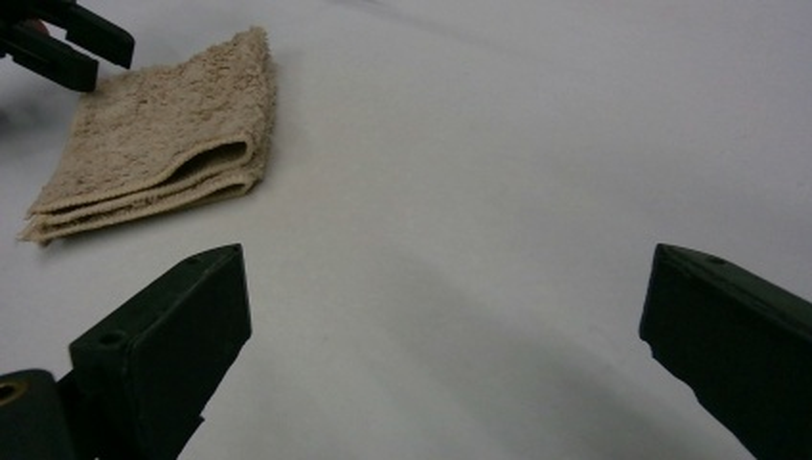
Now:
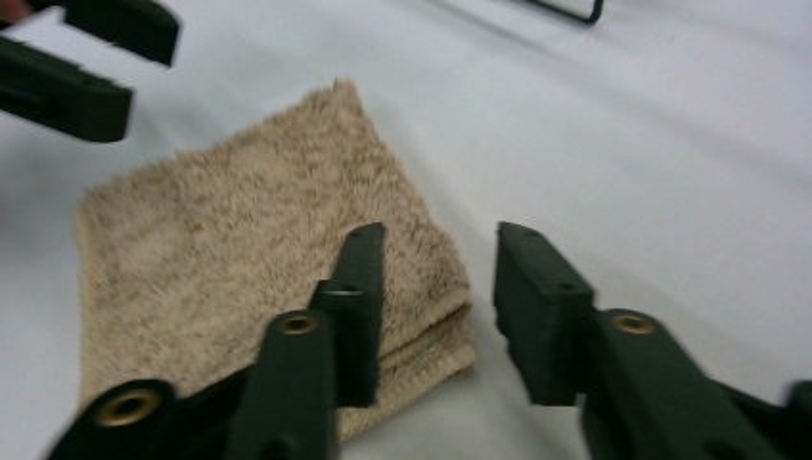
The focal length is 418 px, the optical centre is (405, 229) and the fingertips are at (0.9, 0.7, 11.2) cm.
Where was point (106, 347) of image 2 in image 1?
[73, 156]
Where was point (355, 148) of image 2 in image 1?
[241, 68]
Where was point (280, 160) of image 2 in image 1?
[203, 69]
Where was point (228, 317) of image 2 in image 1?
[139, 146]
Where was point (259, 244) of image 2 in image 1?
[172, 114]
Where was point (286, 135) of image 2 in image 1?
[213, 57]
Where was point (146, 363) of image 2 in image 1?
[89, 163]
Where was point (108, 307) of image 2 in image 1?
[81, 136]
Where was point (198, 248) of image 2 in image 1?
[139, 111]
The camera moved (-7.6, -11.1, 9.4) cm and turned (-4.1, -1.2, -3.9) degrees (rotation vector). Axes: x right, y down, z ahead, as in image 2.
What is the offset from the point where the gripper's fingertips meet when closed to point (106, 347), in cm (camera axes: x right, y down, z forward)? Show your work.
In image 1: (73, 156)
Lens distortion: small
Without the rotation = (73, 156) rotated by (4.1, 1.2, 3.9) degrees = (88, 104)
Shift in y = 104 - 347 = -243 px
Pixels from centre = 104 - 229 = -125 px
Depth = (focal length · move down - pixels from centre · move ahead) / shift = (418 · (-11.1) - (-125) · 9.4) / (-243) = (-4639.8 - (-1175)) / (-243) = -3464.8 / (-243) = 14.3 cm
Right of the camera ≈ -10.4 cm
Down from the camera ≈ 4.1 cm
Offset = (right, down, depth) - fingertips = (-10.4, 4.1, 14.3) - (0.9, 0.7, 11.2) = (-11.3, 3.4, 3.1) cm
Would the fingertips close on that exact spot? no
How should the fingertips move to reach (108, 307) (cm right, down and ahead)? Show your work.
In image 1: (81, 136)
Lens distortion: small
Without the rotation = (81, 136) rotated by (4.1, 1.2, 3.9) degrees = (96, 84)
Shift in y = 84 - 307 = -223 px
Pixels from centre = 84 - 229 = -145 px
Depth = (focal length · move down - pixels from centre · move ahead) / shift = (418 · (-11.1) - (-145) · 9.4) / (-223) = (-4639.8 - (-1363)) / (-223) = -3276.8 / (-223) = 14.7 cm
Right of the camera ≈ -10.6 cm
Down from the camera ≈ 2.8 cm
Offset = (right, down, depth) - fingertips = (-10.6, 2.8, 14.7) - (0.9, 0.7, 11.2) = (-11.5, 2.1, 3.5) cm
Would the fingertips close on that exact spot? no
